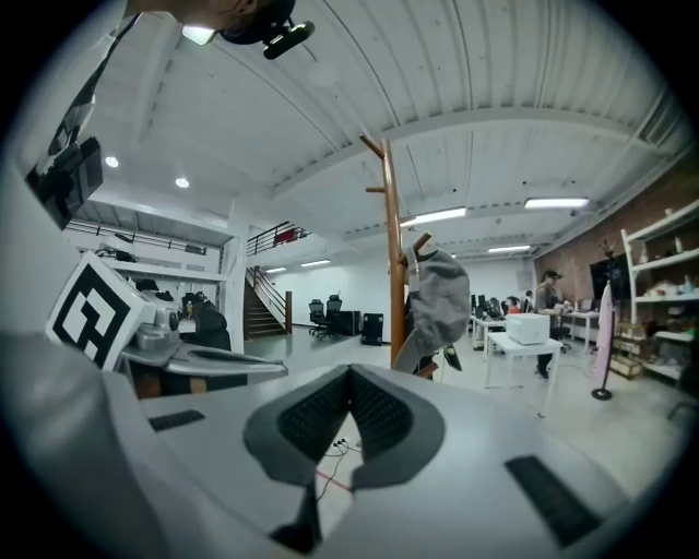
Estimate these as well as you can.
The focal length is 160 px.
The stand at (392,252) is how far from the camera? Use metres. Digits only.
0.36
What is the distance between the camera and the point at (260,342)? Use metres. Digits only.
3.51
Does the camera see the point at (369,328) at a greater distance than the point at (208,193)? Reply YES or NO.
YES
